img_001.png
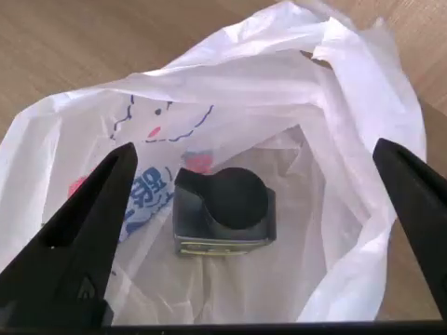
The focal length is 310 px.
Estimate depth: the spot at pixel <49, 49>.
319 mm
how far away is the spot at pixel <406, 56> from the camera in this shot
267 mm
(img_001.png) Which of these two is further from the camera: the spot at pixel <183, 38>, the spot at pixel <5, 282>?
the spot at pixel <183, 38>
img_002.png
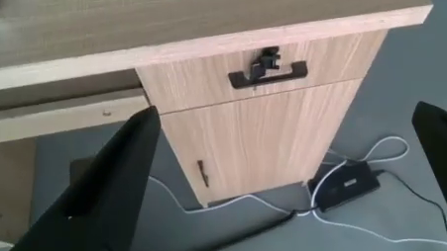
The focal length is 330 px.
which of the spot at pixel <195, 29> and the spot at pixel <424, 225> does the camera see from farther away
the spot at pixel <424, 225>
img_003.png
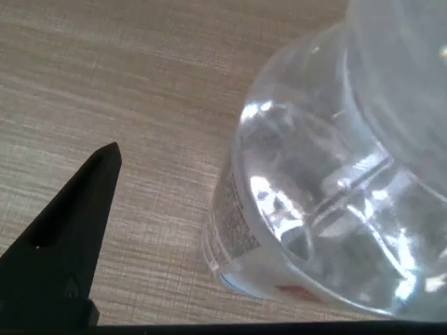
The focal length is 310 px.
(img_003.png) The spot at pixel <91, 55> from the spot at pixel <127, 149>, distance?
79 mm
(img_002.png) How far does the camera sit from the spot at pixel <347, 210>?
982 mm
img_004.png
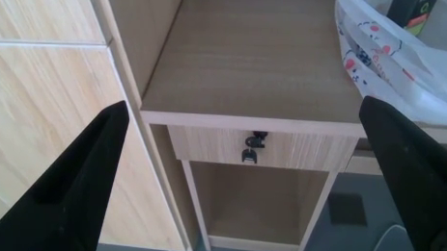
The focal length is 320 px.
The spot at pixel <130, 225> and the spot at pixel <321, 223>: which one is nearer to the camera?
the spot at pixel <130, 225>
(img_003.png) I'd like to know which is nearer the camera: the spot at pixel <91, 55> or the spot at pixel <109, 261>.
the spot at pixel <109, 261>
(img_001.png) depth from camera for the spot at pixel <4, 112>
290 mm
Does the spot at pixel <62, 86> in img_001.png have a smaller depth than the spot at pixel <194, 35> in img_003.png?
no
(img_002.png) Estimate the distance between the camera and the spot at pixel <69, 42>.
358 mm
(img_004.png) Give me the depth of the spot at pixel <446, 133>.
391 mm
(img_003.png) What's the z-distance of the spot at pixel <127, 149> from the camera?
211 mm
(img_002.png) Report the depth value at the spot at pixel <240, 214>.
991 mm
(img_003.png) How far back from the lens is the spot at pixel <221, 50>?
243 mm
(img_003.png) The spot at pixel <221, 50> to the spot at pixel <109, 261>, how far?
177 mm
